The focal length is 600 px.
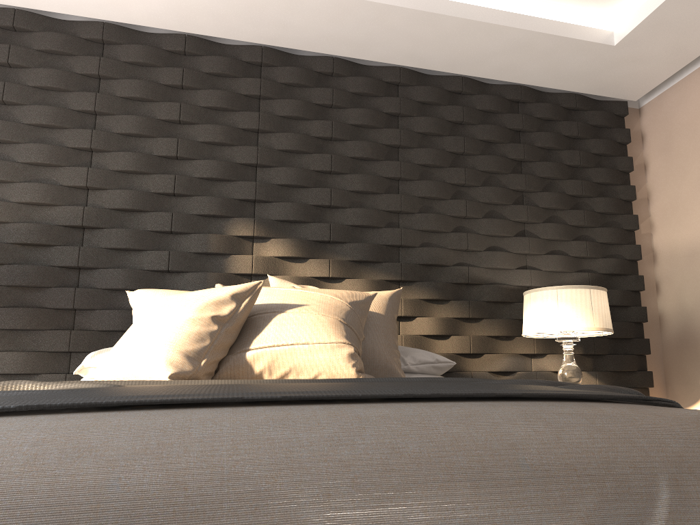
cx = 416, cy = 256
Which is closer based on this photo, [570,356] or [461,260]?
[570,356]

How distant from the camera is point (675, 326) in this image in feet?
12.3

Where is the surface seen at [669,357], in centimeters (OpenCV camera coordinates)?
(159, 64, 378)

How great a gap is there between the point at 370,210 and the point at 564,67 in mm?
1487

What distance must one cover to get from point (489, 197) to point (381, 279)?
0.84 meters

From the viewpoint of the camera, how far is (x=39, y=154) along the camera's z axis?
2.90 m

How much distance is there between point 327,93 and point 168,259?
4.16 ft

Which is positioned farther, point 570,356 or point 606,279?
point 606,279

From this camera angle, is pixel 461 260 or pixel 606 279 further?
pixel 606 279

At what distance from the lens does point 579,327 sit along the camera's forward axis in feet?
9.58

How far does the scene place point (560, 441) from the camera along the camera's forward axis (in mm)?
1126

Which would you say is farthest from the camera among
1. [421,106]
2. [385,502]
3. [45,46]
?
[421,106]

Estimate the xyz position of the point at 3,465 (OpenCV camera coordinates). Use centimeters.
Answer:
(-59, 30, 86)

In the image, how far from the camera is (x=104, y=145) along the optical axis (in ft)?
9.86

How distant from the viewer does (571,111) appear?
396 centimetres

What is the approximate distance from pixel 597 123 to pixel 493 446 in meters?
3.30

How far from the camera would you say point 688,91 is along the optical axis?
373cm

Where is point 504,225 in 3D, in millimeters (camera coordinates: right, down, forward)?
(530, -183, 3590)

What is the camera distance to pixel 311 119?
3.38m

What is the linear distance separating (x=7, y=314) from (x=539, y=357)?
8.91 feet

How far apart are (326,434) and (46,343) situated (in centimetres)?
233

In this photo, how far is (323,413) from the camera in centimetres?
111

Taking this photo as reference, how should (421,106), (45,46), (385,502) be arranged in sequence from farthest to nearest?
1. (421,106)
2. (45,46)
3. (385,502)
